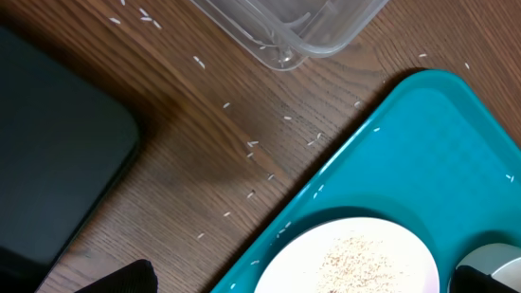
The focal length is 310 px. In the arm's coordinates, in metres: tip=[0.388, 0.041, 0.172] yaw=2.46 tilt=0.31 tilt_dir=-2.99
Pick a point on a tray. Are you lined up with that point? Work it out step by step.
Tray: pixel (430, 171)
Where the gripper would land: (259, 162)
Error right in the image ≈ 0.164 m
Error up in the image ≈ -0.013 m
Image right, in the arm's axes = (cos(yaw), sin(yaw)) = (cos(2.46), sin(2.46)) = (-0.777, 0.630)
Image up, in the arm's axes = (-sin(yaw), cos(yaw)) = (-0.630, -0.777)
Move = error right * image right + error up * image up = 0.164 * (-0.777, 0.630) + (-0.013) * (-0.630, -0.777) = (-0.119, 0.113) m
Goal = tip + move = (0.388, 0.041) + (-0.119, 0.113) = (0.269, 0.154) m
Length of the move = sqrt((-0.119)^2 + 0.113^2) = 0.164 m
Lined up (within 0.02 m)? 0.164 >= 0.02, so no
